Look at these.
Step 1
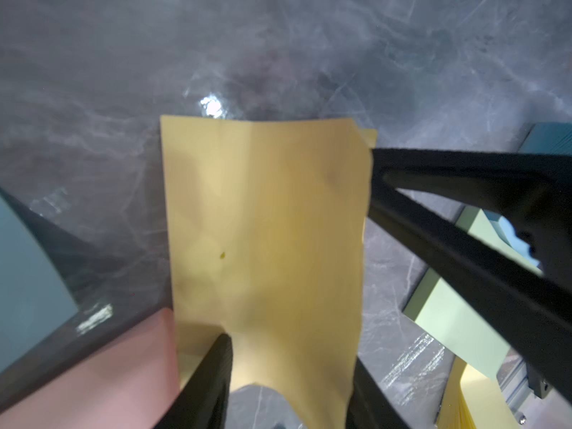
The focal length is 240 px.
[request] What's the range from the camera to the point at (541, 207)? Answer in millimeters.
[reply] 70 mm
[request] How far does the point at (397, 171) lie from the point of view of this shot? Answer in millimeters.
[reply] 73 mm
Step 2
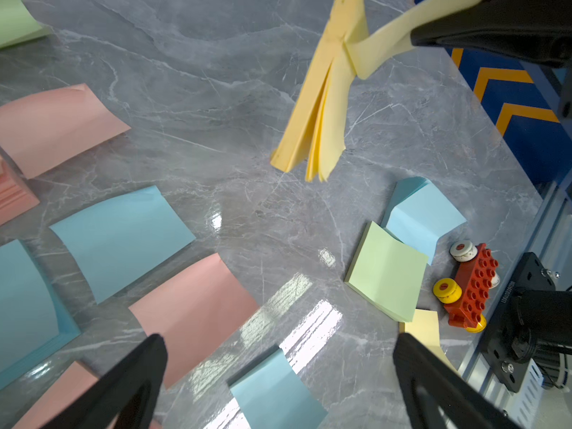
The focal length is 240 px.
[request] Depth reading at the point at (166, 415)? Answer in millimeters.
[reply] 181 mm
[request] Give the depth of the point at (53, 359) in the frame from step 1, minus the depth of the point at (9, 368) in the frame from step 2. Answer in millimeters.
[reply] -58 mm
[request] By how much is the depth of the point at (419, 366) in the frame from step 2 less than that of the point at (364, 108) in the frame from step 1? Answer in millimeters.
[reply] 27 mm
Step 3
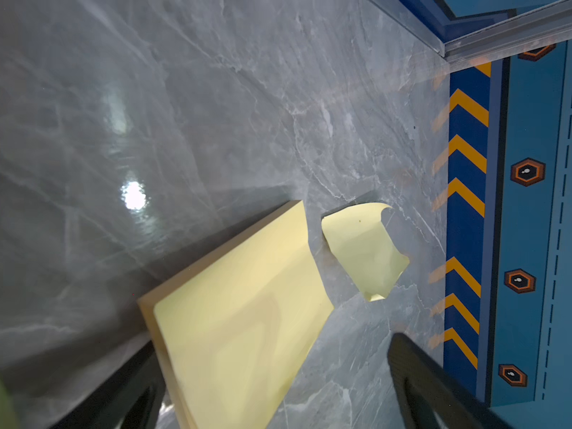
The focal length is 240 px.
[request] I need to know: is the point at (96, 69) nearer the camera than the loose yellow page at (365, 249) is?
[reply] yep
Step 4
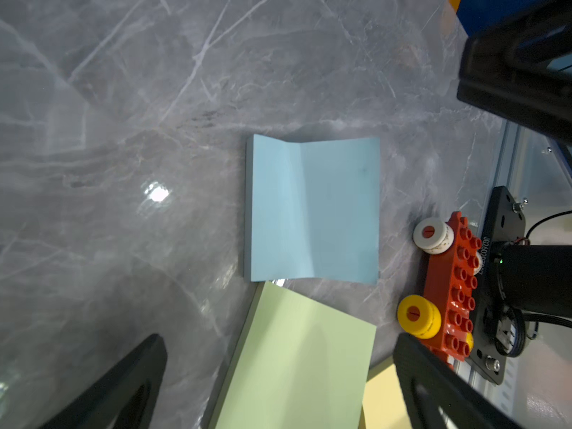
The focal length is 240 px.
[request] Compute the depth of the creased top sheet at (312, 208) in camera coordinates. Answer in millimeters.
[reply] 149 mm
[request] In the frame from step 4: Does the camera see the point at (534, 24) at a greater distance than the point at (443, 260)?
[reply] nope
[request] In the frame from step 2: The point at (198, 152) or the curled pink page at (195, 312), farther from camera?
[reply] the point at (198, 152)
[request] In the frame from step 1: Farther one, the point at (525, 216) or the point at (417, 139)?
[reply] the point at (417, 139)
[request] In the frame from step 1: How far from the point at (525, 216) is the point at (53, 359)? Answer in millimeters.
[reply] 160 mm
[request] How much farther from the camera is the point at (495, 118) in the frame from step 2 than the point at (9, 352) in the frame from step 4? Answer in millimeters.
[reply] 429 mm
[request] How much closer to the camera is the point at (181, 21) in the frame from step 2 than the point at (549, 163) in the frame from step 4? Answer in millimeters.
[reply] 159 mm
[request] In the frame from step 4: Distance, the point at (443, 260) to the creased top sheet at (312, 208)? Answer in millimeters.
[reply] 128 mm
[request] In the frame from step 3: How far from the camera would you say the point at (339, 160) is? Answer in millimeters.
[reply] 196 mm
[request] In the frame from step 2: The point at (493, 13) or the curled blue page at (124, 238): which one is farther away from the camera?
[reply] the curled blue page at (124, 238)
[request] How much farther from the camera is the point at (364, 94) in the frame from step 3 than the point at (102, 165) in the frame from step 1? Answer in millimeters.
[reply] 143 mm
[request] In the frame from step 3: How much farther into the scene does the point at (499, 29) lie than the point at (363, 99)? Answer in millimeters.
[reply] 188 mm
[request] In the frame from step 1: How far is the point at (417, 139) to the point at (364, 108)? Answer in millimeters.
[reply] 39 mm
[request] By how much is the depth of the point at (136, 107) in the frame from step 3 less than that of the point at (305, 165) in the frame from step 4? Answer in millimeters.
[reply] 55 mm
